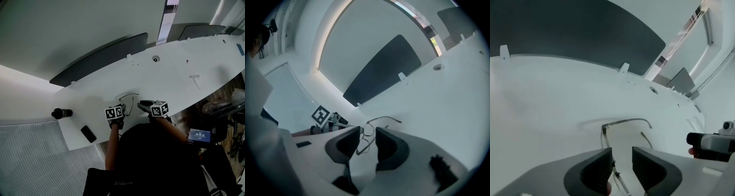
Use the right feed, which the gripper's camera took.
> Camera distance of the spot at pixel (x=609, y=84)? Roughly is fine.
32 centimeters
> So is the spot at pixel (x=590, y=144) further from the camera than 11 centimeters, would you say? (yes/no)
yes
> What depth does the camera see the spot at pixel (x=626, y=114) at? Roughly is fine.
24 centimeters
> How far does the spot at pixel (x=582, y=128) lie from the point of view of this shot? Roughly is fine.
16 centimeters
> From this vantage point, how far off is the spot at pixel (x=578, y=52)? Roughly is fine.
31 centimeters
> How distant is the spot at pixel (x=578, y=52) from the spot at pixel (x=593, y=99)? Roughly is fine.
22 centimeters
